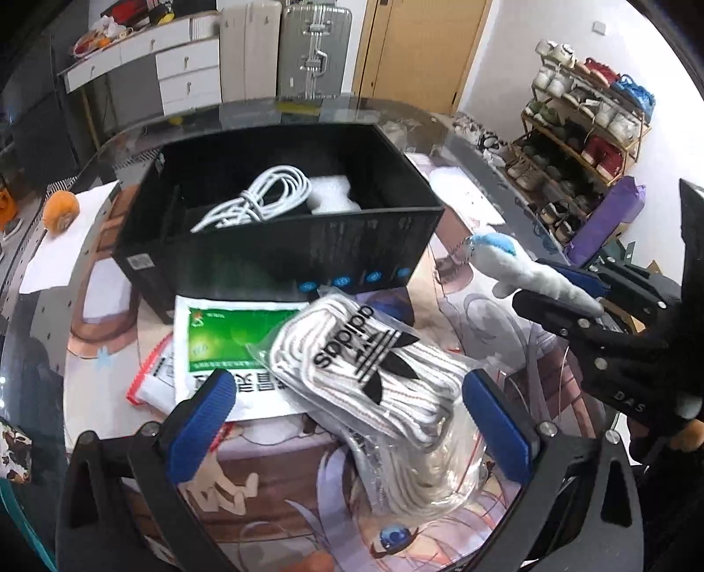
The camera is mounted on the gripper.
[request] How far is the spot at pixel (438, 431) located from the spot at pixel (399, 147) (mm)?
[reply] 353
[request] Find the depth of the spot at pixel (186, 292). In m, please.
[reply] 0.133
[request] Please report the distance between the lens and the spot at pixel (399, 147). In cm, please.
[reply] 33.7
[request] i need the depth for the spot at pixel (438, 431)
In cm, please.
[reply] 11.1
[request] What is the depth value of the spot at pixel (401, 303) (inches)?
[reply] 7.5
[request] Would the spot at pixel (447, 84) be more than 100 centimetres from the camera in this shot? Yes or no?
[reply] yes
